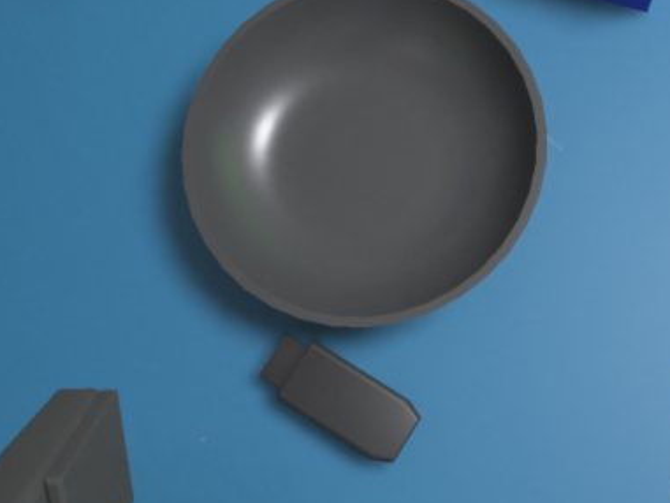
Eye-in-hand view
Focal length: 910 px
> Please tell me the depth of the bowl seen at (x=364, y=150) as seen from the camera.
Maybe 29.8 cm.
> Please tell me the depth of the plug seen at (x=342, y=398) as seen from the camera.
Maybe 27.6 cm.
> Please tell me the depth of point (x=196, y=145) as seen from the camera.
Maybe 28.8 cm.
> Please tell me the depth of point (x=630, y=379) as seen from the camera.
Maybe 27.2 cm.
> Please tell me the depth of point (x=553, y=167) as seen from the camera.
Maybe 29.1 cm.
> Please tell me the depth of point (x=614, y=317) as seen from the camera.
Maybe 27.7 cm.
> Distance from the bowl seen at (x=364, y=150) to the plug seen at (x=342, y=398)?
Estimated: 8.1 cm.
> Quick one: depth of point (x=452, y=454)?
Maybe 27.7 cm.
